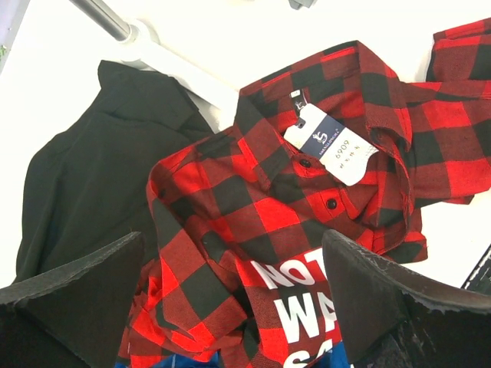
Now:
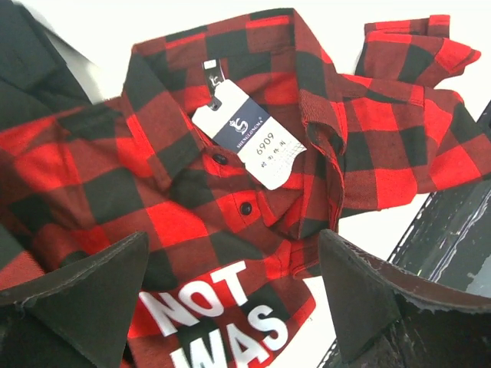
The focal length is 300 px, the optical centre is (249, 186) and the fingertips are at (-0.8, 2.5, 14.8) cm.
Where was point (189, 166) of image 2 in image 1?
[283, 171]
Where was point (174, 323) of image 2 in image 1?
[276, 283]
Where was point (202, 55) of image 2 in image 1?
[289, 88]
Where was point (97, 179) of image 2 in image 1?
[220, 184]
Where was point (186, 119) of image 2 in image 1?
[278, 136]
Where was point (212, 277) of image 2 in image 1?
[305, 258]
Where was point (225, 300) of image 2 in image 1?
[316, 276]
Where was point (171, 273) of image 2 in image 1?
[273, 252]
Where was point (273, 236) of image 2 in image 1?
[356, 226]
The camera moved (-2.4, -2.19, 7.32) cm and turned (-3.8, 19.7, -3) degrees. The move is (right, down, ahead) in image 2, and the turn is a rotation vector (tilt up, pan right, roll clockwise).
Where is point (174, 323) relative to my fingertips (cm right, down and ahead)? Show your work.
In image 1: (276, 283)
Lens distortion: small
Corrected for the turn = (276, 283) rotated by (3.8, -19.7, 3) degrees = (167, 263)
Disparity in y = 263 - 323 = -60 px
Pixels from centre = 263 - 186 = 77 px
Depth = (focal length * move down - pixels from centre * move ahead) / disparity = (300 * (-2.19) - 77 * 7.32) / (-60) = (-657 - 563.64) / (-60) = -1220.64 / (-60) = 20.3 cm
Right of the camera = (x - centre x) * depth / focal length = (174 - 249) * 20.3 / 300 = -5.1 cm
Down from the camera = (y - centre y) * depth / focal length = (323 - 186) * 20.3 / 300 = 9.3 cm
Offset = (right, down, depth) - fingertips = (-5.1, 9.3, 20.3) - (-0.8, 2.5, 14.8) = (-4.3, 6.8, 5.5) cm
Between the fingers? no
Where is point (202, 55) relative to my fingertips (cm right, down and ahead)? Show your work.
In image 1: (289, 88)
Lens distortion: small, but the point shifts too little to triangulate reliably
Depth: about 26.4 cm
Right of the camera: about -4.2 cm
Down from the camera: about -11.7 cm
Offset = (right, down, depth) - fingertips = (-4.2, -11.7, 26.4) - (-0.8, 2.5, 14.8) = (-3.4, -14.2, 11.6) cm
Between the fingers? no
